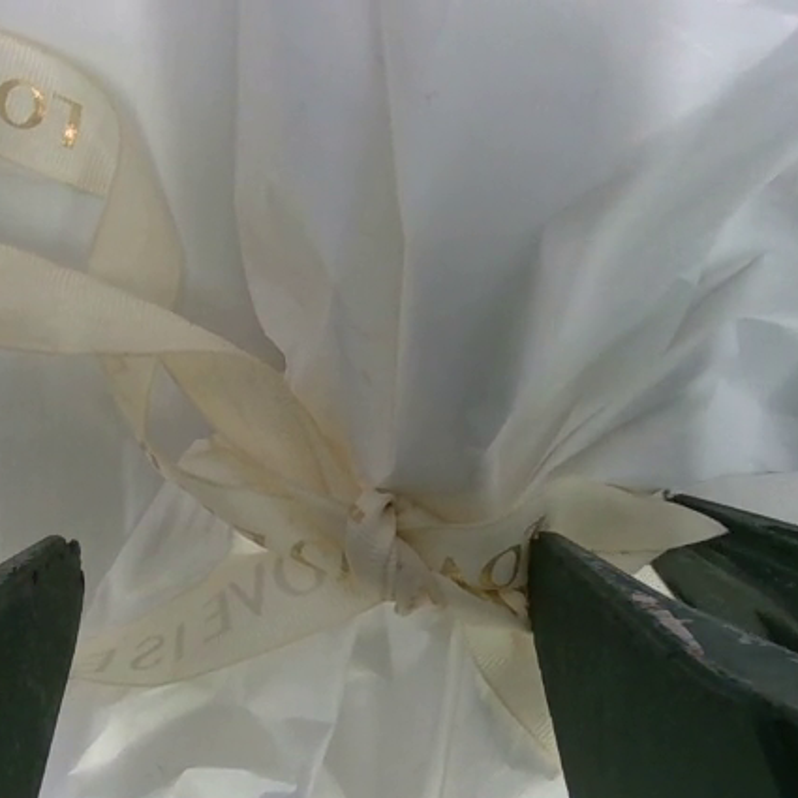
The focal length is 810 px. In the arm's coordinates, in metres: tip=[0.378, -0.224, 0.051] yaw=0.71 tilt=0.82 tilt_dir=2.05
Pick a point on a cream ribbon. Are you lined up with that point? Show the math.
Cream ribbon: pixel (350, 549)
Where the gripper would land if it went straight down: (293, 547)
Error right in the picture ≈ 0.008 m
Error up in the picture ≈ 0.001 m
Picture right, in the arm's axes = (cos(yaw), sin(yaw)) = (cos(0.71), sin(0.71)) = (0.758, 0.652)
Picture up, in the arm's axes = (-sin(yaw), cos(yaw)) = (-0.652, 0.758)
Move = error right · picture right + error up · picture up = 0.008 · (0.758, 0.652) + 0.001 · (-0.652, 0.758) = (0.005, 0.006) m
New position = tip + move = (0.378, -0.224) + (0.005, 0.006) = (0.383, -0.218) m
Distance to move = √(0.005² + 0.006²) = 0.008 m
Lined up (within 0.02 m)? 0.008 < 0.02, so yes
